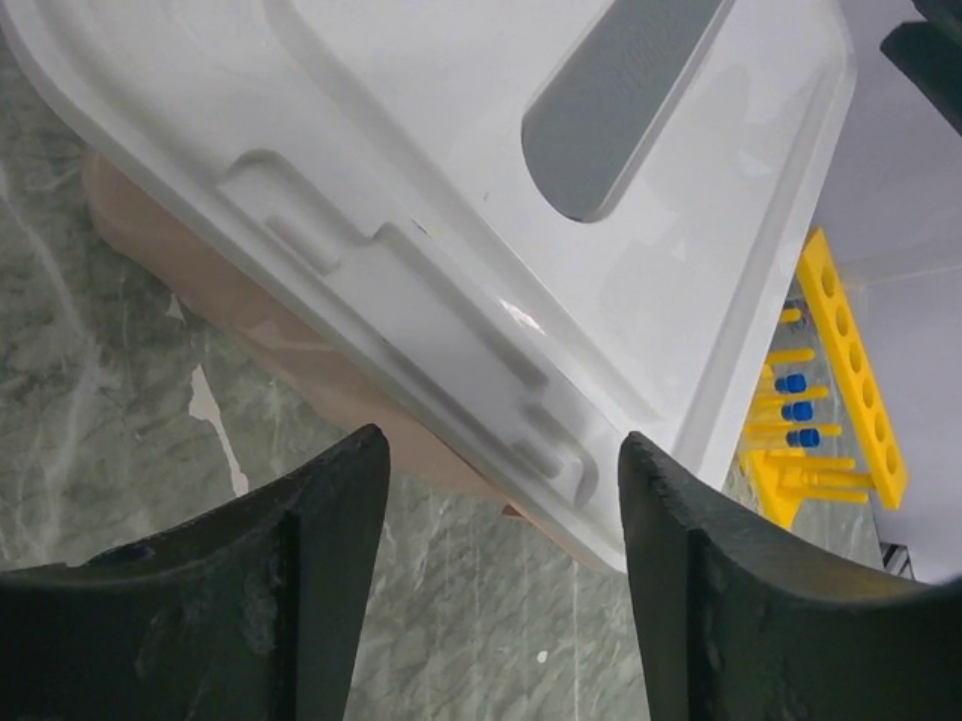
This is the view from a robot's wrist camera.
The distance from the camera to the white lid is 0.13 meters.
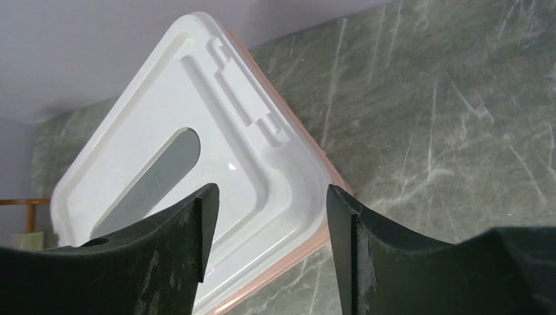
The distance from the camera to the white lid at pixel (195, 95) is 0.23 meters.
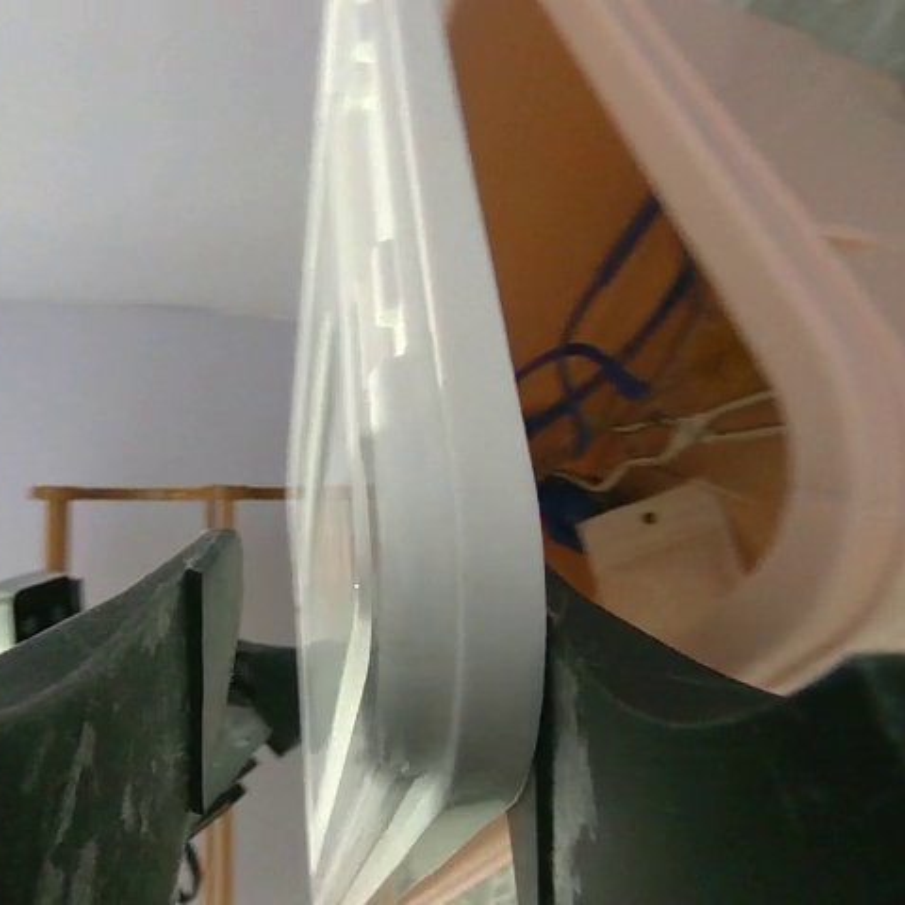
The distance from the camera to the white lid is 0.10 meters.
